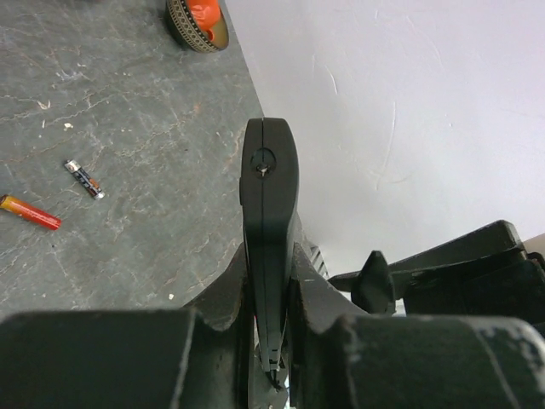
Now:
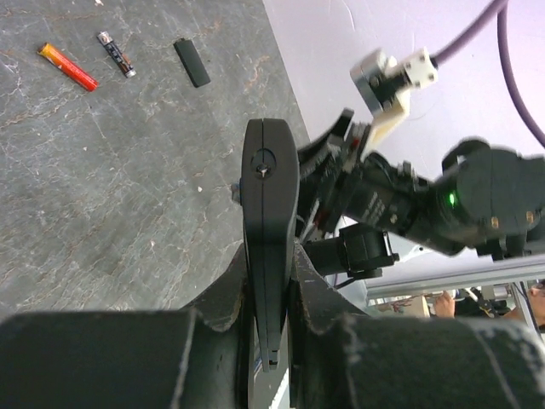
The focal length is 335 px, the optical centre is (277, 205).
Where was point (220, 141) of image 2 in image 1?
[196, 235]
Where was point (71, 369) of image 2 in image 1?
on the gripper
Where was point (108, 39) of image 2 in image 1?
[76, 167]
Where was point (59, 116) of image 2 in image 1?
[16, 268]
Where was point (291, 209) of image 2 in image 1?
moved
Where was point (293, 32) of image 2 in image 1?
[277, 95]
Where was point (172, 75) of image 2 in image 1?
[145, 179]
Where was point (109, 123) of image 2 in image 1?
[73, 256]
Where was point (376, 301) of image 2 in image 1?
hidden
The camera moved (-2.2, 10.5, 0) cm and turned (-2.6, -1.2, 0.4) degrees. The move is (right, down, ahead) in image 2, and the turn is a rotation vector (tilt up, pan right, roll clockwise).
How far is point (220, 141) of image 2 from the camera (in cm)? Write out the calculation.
Match in image 1: (196, 235)
Lens distortion: small
With the camera's turn undone = (196, 235) rotated by (2.6, 1.2, -0.4) degrees = (204, 220)
Shift in y = 220 − 141 = 79 px
Pixels from centre = 220 − 205 = 15 px
Depth = (focal length × move down − pixels from centre × move ahead) / shift = (335 × 10.5 − 15 × 0) / 79 = (3517.5 − 0) / 79 = 3517.5 / 79 = 44.5 cm
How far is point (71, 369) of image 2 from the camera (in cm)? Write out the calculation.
Match in image 1: it moves with the camera, so can't triangulate
Estimated depth ≈ 3.0 cm
